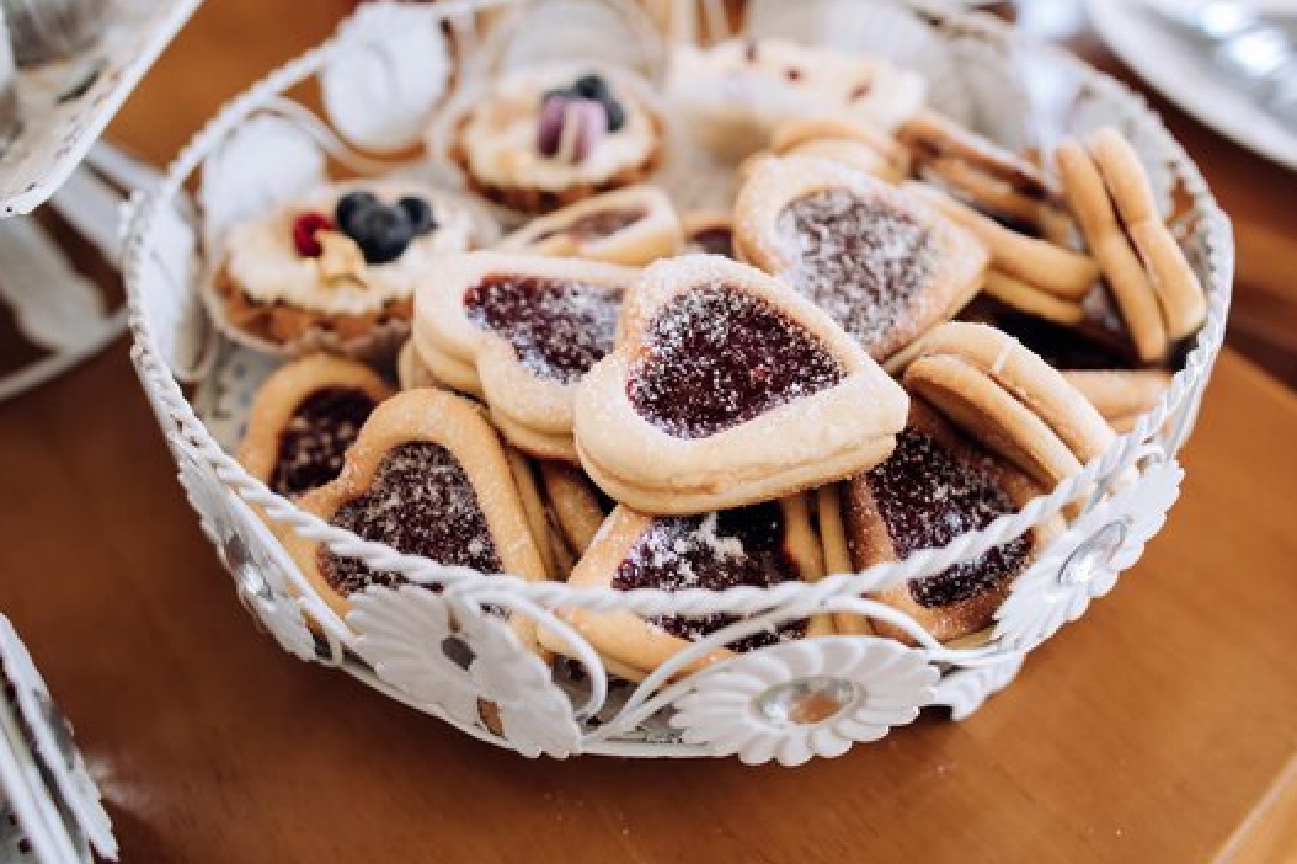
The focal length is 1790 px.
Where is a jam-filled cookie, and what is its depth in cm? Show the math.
Location: (729, 395)
Endpoints: (577, 397), (901, 390)
Apparent span = sqrt((901 - 577)^2 + (397 - 390)^2) = 324 px
Actual span: about 6.6 cm
Depth = focal length * actual span / apparent span = 1790 * 6.6 / 324 = 36.5 cm
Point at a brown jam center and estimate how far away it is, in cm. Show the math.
Location: (724, 363)
Endpoints: (631, 377), (825, 348)
Apparent span = sqrt((825 - 631)^2 + (377 - 348)^2) = 196 px
Actual span: about 4.1 cm
Depth = focal length * actual span / apparent span = 1790 * 4.1 / 196 = 37.4 cm
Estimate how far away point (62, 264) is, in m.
0.51
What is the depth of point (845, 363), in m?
0.37
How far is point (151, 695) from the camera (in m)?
0.40
